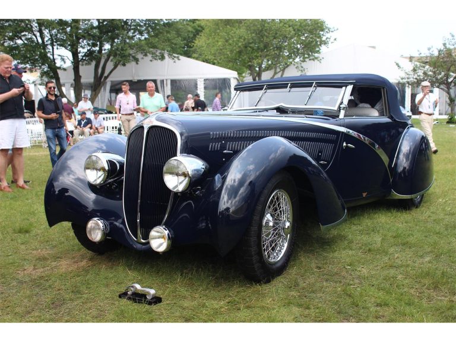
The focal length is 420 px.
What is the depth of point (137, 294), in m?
2.92
